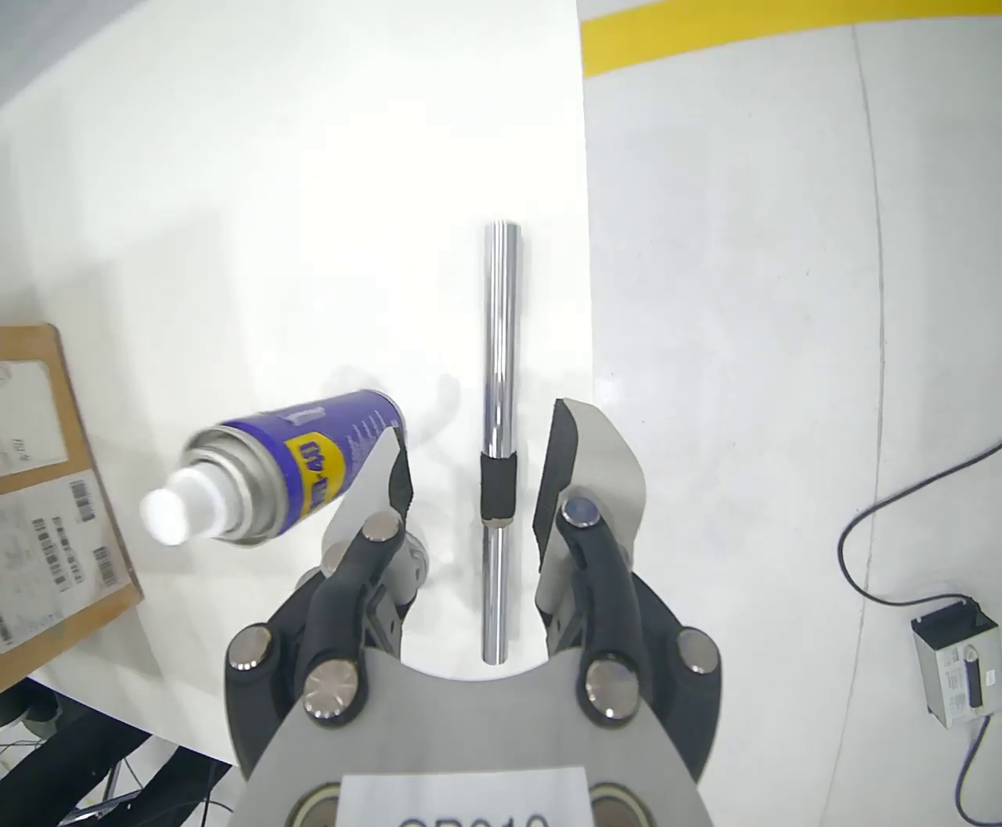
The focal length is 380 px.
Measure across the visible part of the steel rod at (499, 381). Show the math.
True span ≈ 22.3 cm
Edge pixels: (496, 664), (501, 221)
Apparent span = √((501 − 496)² + (664 − 221)²) = 443 px
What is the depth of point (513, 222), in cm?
16.5
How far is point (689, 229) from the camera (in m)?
0.650
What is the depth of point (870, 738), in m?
0.708
